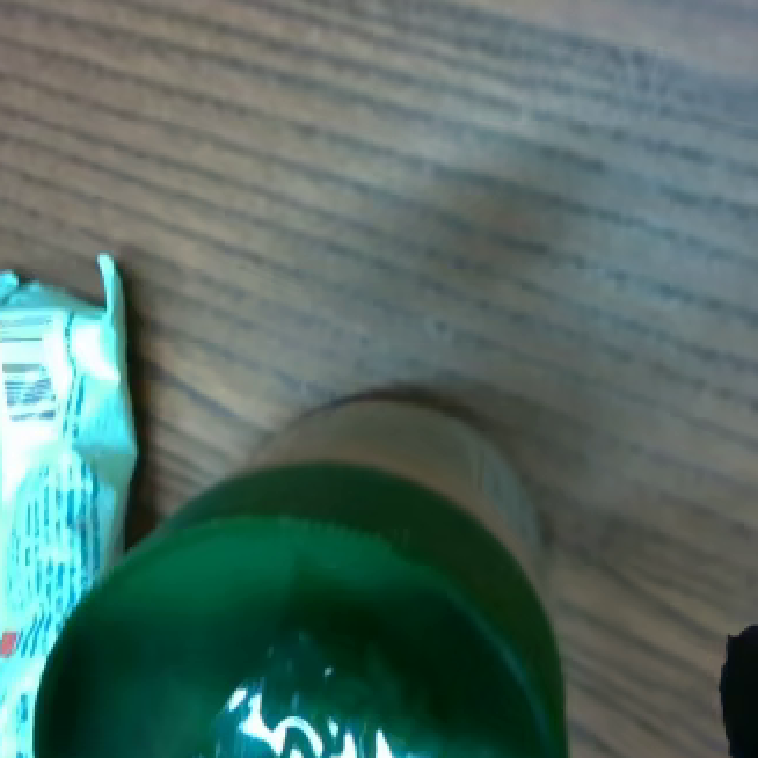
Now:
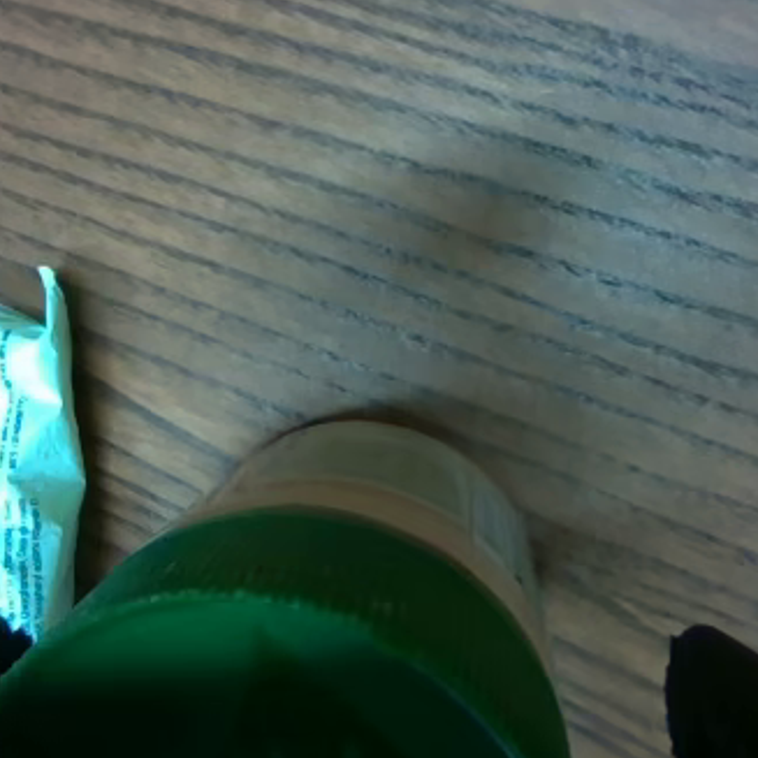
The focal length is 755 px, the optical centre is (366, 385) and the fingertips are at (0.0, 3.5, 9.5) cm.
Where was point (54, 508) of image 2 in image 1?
[110, 474]
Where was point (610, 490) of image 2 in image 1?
[614, 466]
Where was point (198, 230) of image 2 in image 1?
[242, 226]
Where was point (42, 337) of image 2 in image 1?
[103, 319]
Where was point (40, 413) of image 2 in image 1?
[100, 388]
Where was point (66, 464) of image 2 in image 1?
[120, 435]
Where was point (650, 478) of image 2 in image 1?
[651, 456]
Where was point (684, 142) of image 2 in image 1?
[686, 150]
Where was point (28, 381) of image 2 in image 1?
[90, 358]
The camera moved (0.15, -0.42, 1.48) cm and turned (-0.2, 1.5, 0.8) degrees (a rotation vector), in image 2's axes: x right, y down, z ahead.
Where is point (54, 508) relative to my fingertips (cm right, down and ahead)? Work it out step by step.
Match in image 1: (110, 474)
Lens distortion: small
Corrected for the turn = (110, 474) rotated by (0.2, -1.5, -0.8) degrees = (89, 476)
Disparity in x = 89 - 54 = 35 px
Pixels from centre = 89 - 366 = -277 px
Depth = (focal length * move right - pixels from centre * move ahead) / disparity = (755 * 0.15 - (-277) * 1.48) / 35 = (113.25 - (-409.96)) / 35 = 523.21 / 35 = 14.9 cm
Right of the camera = (x - centre x) * depth / focal length = (54 - 366) * 14.9 / 755 = -6.2 cm
Down from the camera = (y - centre y) * depth / focal length = (508 - 385) * 14.9 / 755 = 2.4 cm
From the fingertips = (right, down, depth) - fingertips = (-6.2, 2.4, 14.9) - (0.0, 3.5, 9.5) = (-6.2, -1.1, 5.4) cm
Is that point where the fingertips would close? no
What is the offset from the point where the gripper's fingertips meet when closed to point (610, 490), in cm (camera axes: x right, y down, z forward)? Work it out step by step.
Match in image 1: (614, 466)
Lens distortion: small
Corrected for the turn = (614, 466) rotated by (0.2, -1.5, -0.8) degrees = (593, 459)
Disparity in y = 459 - 490 = -31 px
Pixels from centre = 459 - 385 = 74 px
Depth = (focal length * move down - pixels from centre * move ahead) / disparity = (755 * (-0.42) - 74 * 1.48) / (-31) = (-317.1 - 109.52) / (-31) = -426.62 / (-31) = 13.8 cm
Right of the camera = (x - centre x) * depth / focal length = (610 - 366) * 13.8 / 755 = 4.5 cm
Down from the camera = (y - centre y) * depth / focal length = (490 - 385) * 13.8 / 755 = 1.9 cm
From the fingertips = (right, down, depth) - fingertips = (4.5, 1.9, 13.8) - (0.0, 3.5, 9.5) = (4.5, -1.6, 4.3) cm
Is that point where the fingertips would close? no
